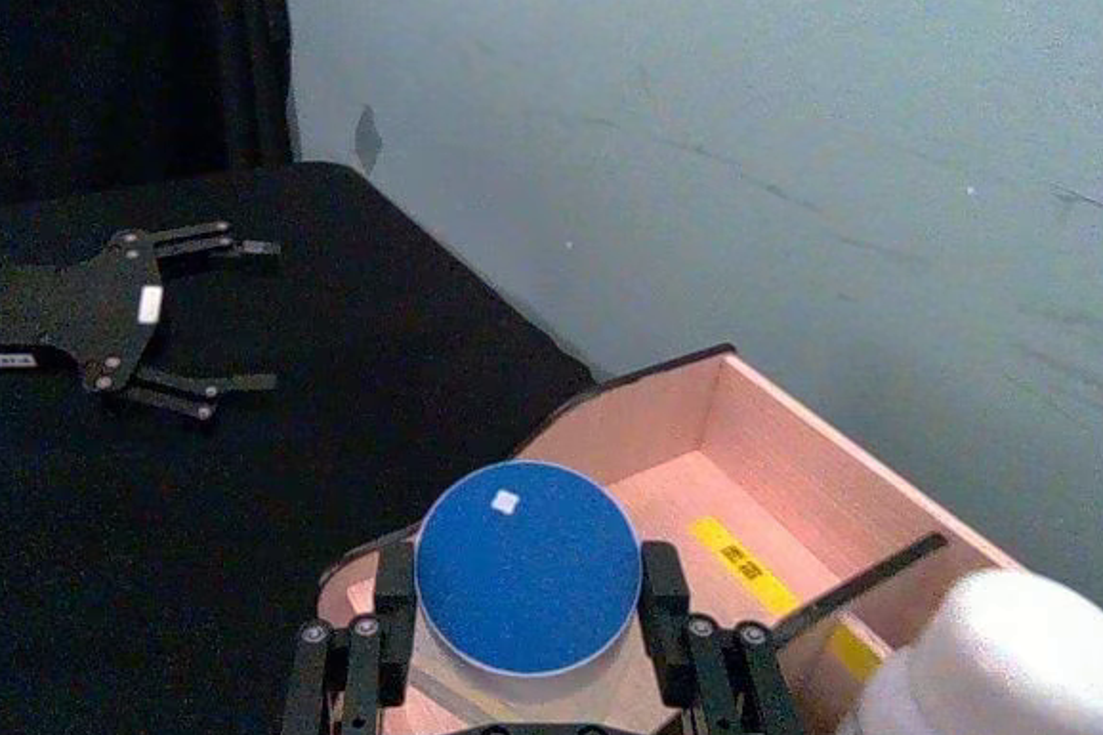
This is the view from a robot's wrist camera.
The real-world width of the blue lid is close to 5cm.
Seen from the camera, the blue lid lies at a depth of 15cm.
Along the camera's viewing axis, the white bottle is 14cm out.
